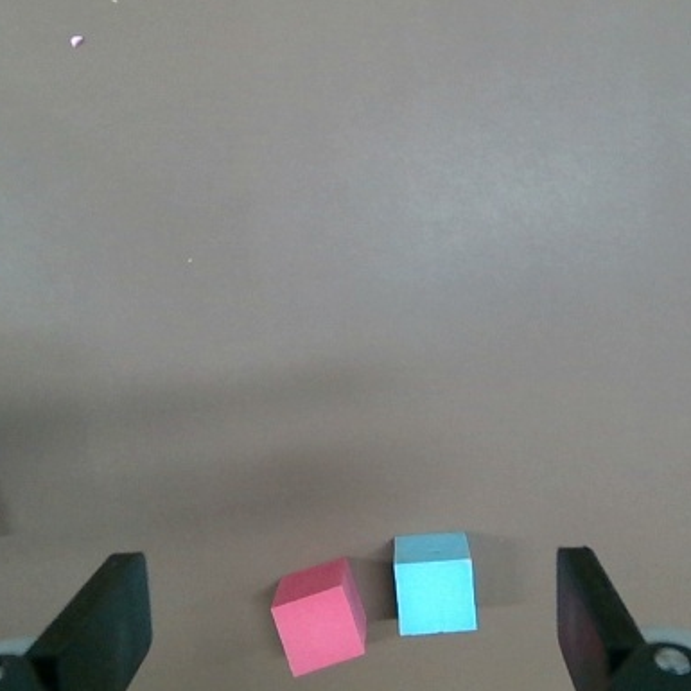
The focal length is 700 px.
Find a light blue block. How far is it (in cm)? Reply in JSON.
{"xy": [429, 562], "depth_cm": 54.6}
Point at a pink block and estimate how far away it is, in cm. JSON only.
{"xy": [318, 612], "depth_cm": 54.3}
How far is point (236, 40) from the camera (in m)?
0.572
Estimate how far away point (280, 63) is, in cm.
57.3
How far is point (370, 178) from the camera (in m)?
0.580
